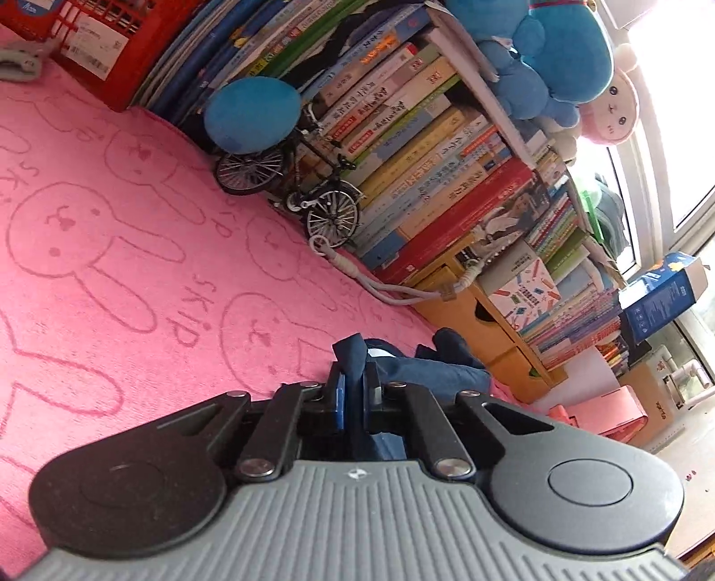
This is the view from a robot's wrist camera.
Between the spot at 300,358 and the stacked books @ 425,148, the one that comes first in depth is the spot at 300,358.
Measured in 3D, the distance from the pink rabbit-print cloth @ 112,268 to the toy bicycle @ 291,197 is 0.196 metres.
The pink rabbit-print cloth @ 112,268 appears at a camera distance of 0.133 metres.
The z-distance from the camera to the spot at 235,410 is 0.079 metres.
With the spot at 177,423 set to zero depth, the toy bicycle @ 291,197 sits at 0.232 metres.
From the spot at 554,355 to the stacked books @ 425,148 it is 0.538 metres.
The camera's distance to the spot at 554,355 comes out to 0.618 metres.
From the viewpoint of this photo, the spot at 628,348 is 0.585 metres away.
